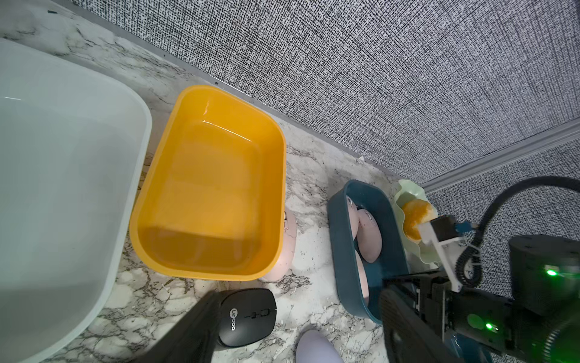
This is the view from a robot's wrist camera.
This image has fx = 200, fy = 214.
(1) distance camera the surface at column 301, row 253
Report lengths in meters. Number only.
Solution: 0.350
(2) I'd like the distance from the camera to the surface at column 292, row 213. Report lengths in meters. Number only.
Solution: 0.370
(3) Which has the larger distance to the camera, the surface at column 215, row 250 or the surface at column 369, row 194?
Solution: surface at column 369, row 194
(4) Tell me how far into the scene the surface at column 484, row 140 sits, measured from the camera. Report lengths in meters. Number only.
Solution: 0.593
